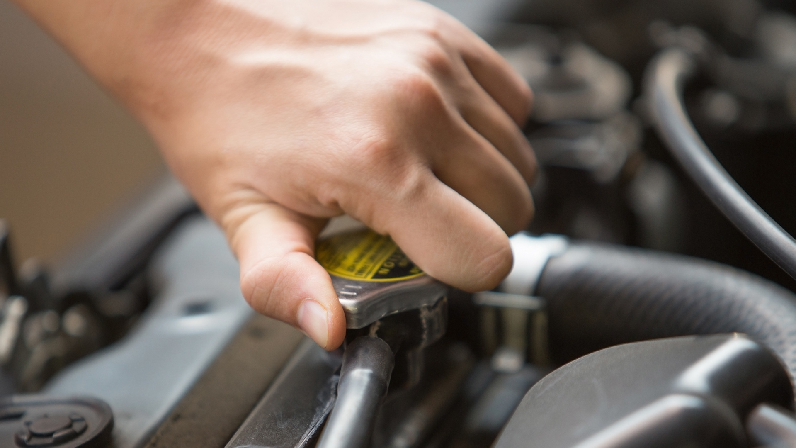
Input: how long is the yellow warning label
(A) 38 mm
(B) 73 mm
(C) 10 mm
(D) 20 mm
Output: A
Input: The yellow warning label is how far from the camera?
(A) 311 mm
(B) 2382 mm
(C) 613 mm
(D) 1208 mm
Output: A
